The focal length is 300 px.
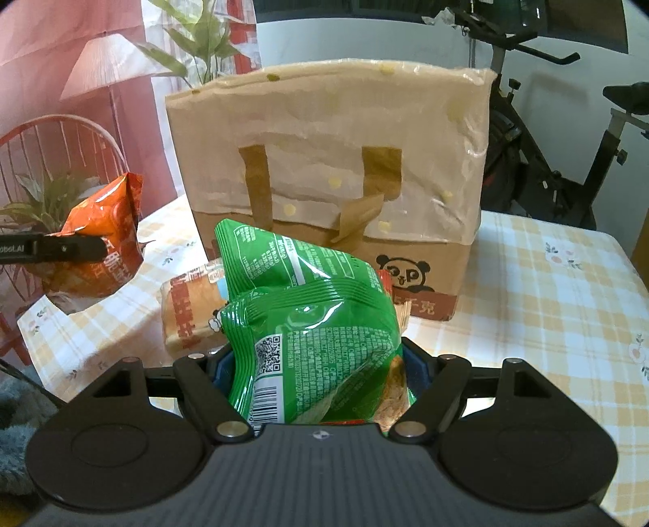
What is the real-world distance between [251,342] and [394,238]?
15.6cm

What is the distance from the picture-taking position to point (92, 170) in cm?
45.4

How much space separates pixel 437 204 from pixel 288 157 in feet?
0.390

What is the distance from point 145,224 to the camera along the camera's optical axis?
0.539 meters

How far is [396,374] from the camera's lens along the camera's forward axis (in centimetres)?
10.6

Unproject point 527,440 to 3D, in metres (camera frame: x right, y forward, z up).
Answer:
(0.042, 0.043, -0.035)

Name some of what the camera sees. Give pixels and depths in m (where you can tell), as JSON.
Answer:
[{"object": "exercise bike", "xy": [599, 169]}, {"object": "plant", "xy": [45, 194]}, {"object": "wrapped bread loaf", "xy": [190, 312], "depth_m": 0.249}, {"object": "checked tablecloth", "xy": [548, 292], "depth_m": 0.270}, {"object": "tall brown paper bag", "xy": [329, 171], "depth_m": 0.221}, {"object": "green snack bag", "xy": [308, 320], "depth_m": 0.101}]

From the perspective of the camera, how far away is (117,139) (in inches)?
19.10

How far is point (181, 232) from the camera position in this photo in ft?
1.567

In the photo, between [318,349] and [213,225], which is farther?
[213,225]

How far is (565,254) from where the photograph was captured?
1.047ft

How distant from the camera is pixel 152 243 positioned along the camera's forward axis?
464 millimetres

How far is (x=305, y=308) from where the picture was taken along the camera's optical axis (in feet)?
0.341

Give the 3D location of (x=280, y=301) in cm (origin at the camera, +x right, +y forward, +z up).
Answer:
(-1.4, 10.6, -1.2)

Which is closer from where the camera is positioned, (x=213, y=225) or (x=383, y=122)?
(x=383, y=122)

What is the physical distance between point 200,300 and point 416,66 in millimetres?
253

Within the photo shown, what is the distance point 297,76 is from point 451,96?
0.106 metres

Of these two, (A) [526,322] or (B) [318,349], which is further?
(A) [526,322]
